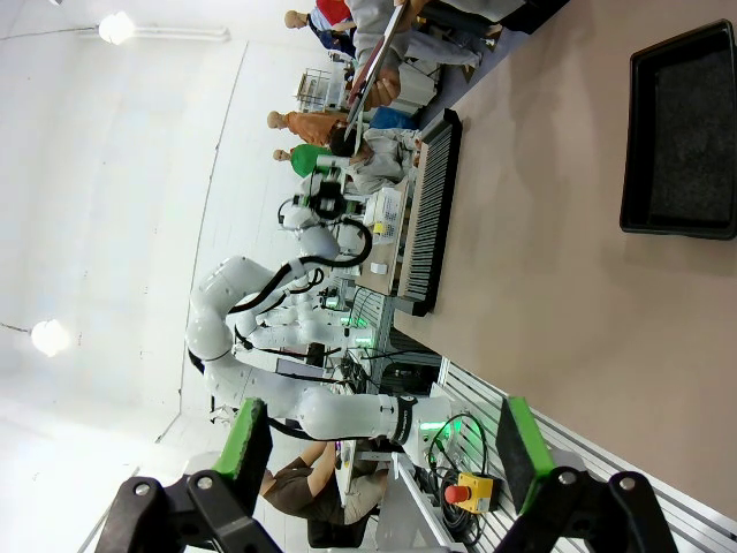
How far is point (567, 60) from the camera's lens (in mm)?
490

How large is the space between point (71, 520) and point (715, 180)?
386.3 centimetres

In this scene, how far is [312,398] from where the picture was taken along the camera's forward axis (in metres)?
0.95

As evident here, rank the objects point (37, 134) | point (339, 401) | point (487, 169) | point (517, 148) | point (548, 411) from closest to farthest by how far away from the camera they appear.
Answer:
point (548, 411)
point (517, 148)
point (487, 169)
point (339, 401)
point (37, 134)

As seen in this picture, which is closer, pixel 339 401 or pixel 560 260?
pixel 560 260

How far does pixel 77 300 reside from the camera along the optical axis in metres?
4.63

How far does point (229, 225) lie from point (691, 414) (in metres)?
5.58

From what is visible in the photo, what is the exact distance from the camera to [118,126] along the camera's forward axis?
4720mm

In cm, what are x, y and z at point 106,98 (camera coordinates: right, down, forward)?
(-377.9, -269.6, 462.3)

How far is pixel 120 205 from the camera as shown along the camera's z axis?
4.80 meters

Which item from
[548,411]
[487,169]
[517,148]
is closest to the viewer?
[548,411]

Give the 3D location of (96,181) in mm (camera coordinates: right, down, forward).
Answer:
(-3747, -1445, 4648)

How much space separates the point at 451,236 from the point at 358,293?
206.0 centimetres

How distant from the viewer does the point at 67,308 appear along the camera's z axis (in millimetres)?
4571

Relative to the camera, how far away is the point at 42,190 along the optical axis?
431.6cm

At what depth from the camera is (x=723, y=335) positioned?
235 millimetres

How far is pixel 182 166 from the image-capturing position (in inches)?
199.90

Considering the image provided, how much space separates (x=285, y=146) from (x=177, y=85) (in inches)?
73.98

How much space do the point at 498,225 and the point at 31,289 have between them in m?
6.11

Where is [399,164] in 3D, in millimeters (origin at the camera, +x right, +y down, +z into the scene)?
(186, -836, 2722)

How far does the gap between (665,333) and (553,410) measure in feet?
0.60

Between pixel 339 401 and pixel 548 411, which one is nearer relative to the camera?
pixel 548 411

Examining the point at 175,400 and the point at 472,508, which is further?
the point at 175,400
